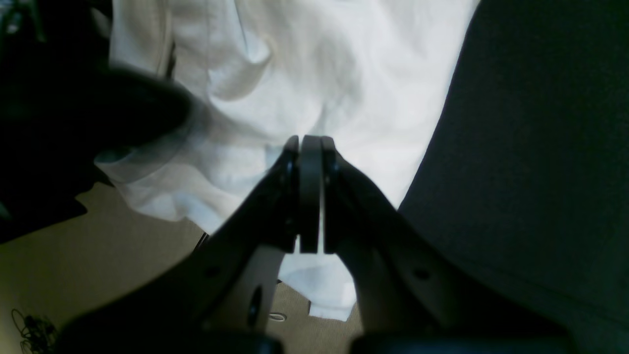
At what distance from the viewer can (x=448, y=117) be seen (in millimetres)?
191

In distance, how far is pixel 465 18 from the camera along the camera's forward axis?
0.168 meters

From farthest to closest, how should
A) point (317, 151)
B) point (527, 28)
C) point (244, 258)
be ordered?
point (527, 28)
point (317, 151)
point (244, 258)

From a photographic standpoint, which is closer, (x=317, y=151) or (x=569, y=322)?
(x=317, y=151)

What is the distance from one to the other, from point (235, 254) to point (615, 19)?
0.255 meters

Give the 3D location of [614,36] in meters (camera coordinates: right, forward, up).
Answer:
(0.188, 0.164, 0.089)

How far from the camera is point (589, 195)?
0.639 feet

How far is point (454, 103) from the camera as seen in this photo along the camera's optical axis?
18.7cm

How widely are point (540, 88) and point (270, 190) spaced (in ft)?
0.656

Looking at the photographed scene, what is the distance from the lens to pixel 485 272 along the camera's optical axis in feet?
0.730

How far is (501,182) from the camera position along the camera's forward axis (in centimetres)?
19.9

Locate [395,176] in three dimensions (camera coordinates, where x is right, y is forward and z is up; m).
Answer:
(0.060, 0.200, 0.001)

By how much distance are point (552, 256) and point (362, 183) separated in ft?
0.729

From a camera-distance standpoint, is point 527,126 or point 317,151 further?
point 527,126

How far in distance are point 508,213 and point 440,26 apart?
0.146m

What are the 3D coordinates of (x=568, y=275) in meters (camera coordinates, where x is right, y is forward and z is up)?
(0.205, 0.215, -0.079)

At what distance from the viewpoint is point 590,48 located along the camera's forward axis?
0.551 ft

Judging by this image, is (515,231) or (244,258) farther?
(515,231)

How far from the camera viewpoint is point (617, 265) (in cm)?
20.7

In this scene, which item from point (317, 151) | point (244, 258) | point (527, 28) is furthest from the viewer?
point (527, 28)

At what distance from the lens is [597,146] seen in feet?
0.604

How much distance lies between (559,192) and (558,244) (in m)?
0.044
